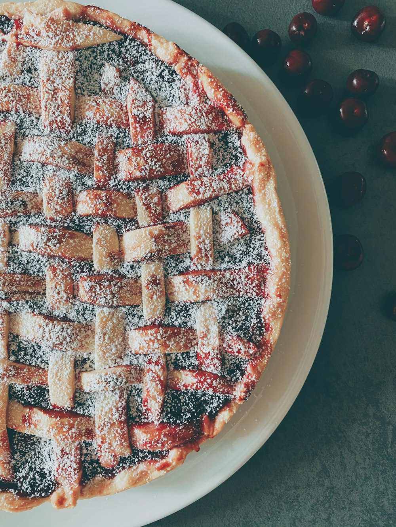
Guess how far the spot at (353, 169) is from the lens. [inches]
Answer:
15.9
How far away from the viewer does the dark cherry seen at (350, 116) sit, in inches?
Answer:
15.4
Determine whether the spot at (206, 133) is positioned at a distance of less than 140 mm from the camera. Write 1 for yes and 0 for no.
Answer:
0
